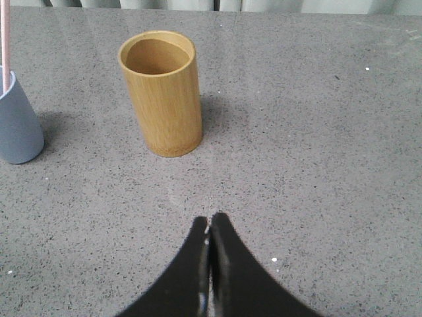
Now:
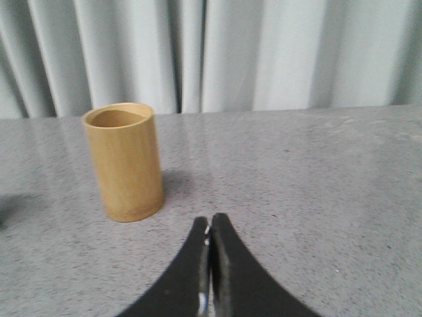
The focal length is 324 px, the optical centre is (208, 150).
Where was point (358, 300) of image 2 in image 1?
[386, 265]
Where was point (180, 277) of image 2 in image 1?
on the gripper
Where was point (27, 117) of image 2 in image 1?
[49, 5]
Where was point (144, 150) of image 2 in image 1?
[188, 96]
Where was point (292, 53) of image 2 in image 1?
out of view
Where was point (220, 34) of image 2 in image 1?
out of view
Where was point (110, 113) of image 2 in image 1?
[146, 42]
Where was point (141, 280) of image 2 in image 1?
[185, 223]
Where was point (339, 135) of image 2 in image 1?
[400, 59]
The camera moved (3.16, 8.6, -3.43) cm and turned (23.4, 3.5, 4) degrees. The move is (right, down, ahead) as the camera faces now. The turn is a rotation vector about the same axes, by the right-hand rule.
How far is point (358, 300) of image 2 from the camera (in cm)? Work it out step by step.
Same point in image 1: (386, 265)
Lens distortion: small
Corrected for the turn = (386, 265) rotated by (-23.4, -3.5, -4) degrees = (418, 425)
Parallax in y = 425 − 300 = 125 px
Pixels from centre = 425 − 150 = 275 px
Depth = (focal length × move down − pixels from centre × move ahead) ÷ parallax = (324 × 8.6 − 275 × (-3.43)) ÷ 125 = (2786.4 − (-943.25)) ÷ 125 = 3729.65 ÷ 125 = 29.8 cm
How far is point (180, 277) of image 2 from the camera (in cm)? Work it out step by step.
Same point in image 1: it moves with the camera, so can't triangulate
Depth ≈ 7.5 cm
